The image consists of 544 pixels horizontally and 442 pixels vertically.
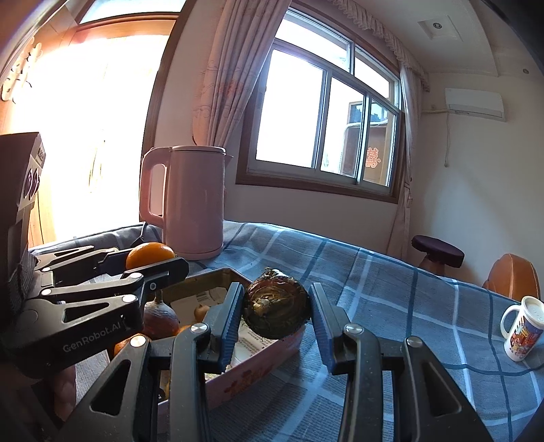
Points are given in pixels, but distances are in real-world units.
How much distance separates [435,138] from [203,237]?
266.6 cm

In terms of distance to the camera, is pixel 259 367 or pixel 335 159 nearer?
pixel 259 367

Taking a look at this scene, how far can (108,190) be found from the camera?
86.3 cm

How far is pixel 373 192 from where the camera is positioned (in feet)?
5.875

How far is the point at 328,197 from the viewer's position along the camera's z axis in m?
1.518

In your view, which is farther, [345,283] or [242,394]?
[345,283]

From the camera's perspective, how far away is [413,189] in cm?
206.5

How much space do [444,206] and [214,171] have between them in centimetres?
244.2

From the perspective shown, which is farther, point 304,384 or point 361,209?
point 361,209

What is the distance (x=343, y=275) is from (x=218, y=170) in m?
0.315

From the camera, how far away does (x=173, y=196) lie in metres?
0.376

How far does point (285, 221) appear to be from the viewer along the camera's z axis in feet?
4.592

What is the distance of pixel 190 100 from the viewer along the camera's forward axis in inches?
33.94

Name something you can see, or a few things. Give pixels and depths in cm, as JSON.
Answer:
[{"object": "dark brown fruit", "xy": [277, 312], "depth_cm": 10.0}, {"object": "tabletop", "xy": [408, 299], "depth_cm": 30.2}]

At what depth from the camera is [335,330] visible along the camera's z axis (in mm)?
75

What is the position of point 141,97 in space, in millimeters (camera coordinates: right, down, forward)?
(-718, -739, 776)

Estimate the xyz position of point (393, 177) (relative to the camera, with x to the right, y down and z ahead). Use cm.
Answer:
(129.8, -61.4, 194.9)

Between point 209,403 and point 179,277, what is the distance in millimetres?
108
